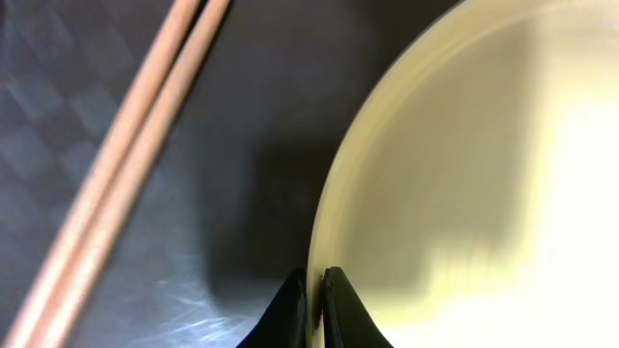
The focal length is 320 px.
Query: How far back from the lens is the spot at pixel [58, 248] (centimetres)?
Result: 9.7 centimeters
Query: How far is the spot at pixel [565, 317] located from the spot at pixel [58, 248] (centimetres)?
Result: 16.8 centimeters
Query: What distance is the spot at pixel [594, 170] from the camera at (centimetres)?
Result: 10.1 centimeters
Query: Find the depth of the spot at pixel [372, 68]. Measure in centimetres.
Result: 9.7 centimeters
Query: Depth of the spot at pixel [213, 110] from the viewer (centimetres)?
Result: 9.5 centimeters
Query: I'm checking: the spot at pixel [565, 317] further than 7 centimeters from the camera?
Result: yes
